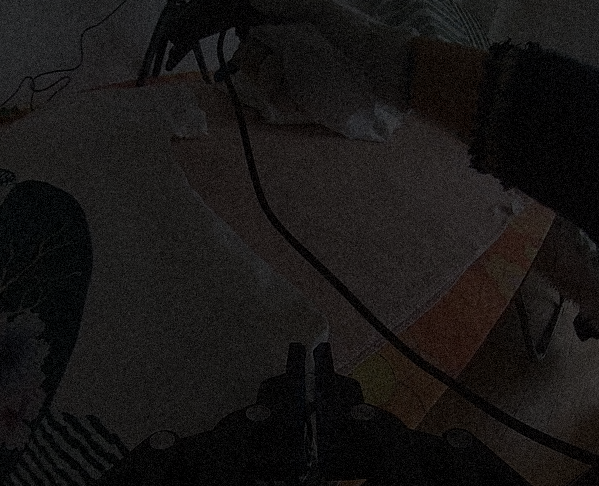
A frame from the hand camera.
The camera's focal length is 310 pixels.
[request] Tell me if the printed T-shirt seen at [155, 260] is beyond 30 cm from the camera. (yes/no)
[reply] No.
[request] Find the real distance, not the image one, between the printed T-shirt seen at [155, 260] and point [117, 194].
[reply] I'd say 7.6 cm.
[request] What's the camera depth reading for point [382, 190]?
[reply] Maybe 27.1 cm.
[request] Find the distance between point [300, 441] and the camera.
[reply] 6.5 cm.
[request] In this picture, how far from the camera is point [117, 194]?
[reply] 19.2 cm.
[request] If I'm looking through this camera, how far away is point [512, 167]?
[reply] Depth: 14.7 cm.
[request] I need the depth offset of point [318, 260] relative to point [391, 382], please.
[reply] 5.0 cm farther.
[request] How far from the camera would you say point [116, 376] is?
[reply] The camera is 10.6 cm from point [116, 376].
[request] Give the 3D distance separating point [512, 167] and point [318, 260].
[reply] About 13.2 cm apart.
